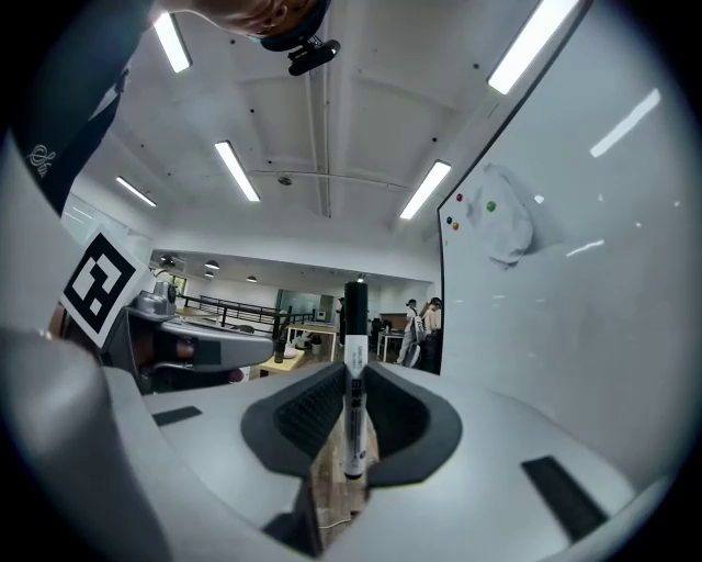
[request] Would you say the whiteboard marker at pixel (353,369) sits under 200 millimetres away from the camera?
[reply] Yes
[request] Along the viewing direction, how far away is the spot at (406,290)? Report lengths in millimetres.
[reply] 4631 millimetres
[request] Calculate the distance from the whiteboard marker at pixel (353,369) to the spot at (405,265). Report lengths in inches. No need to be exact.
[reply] 148 inches
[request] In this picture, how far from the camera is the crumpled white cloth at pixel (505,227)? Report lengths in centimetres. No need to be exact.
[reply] 34 centimetres
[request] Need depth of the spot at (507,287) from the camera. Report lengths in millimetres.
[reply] 337 millimetres
